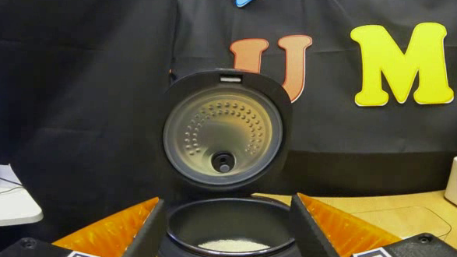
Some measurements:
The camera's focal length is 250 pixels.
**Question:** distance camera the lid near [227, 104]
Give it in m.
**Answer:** 0.357m

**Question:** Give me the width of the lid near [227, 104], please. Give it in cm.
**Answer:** 19.3cm

